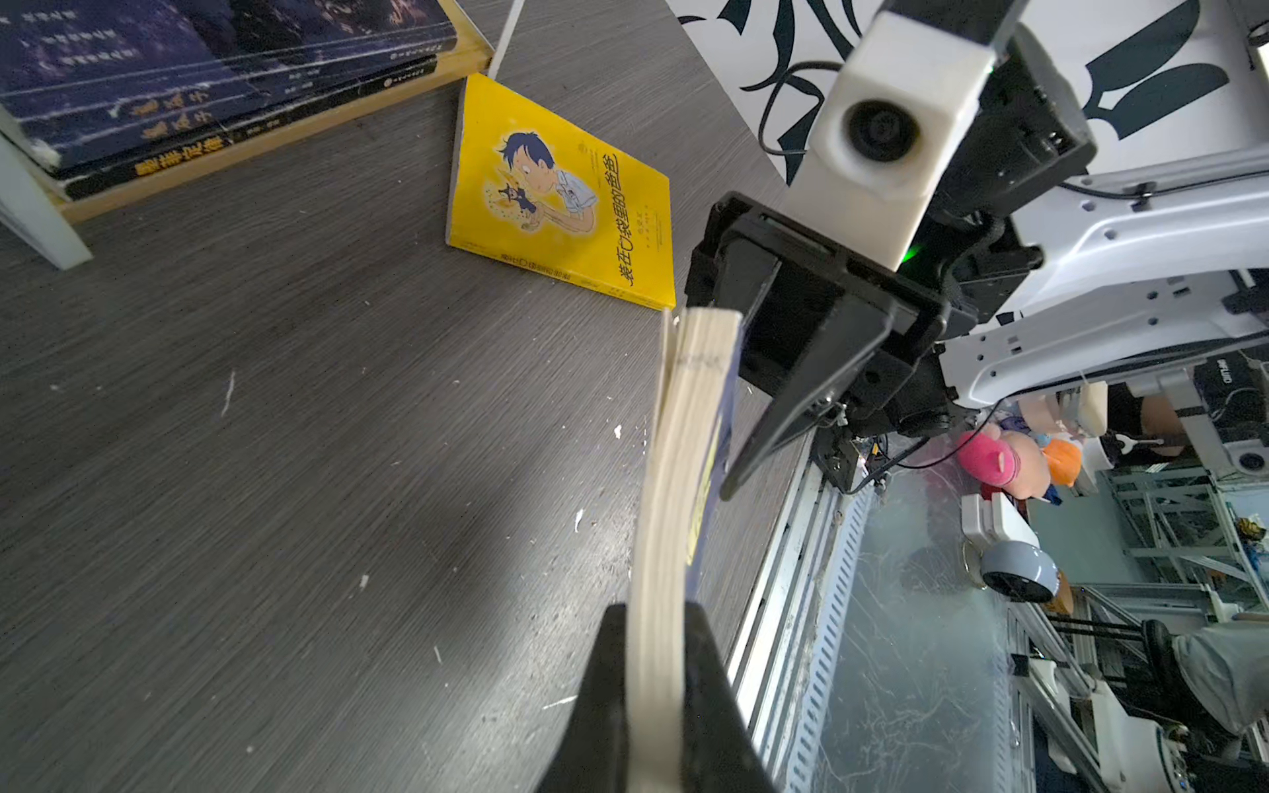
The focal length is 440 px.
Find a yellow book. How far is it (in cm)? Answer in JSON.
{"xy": [557, 205], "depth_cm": 38.1}
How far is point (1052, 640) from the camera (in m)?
0.737
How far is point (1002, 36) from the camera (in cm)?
10.6
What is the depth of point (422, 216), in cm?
32.3
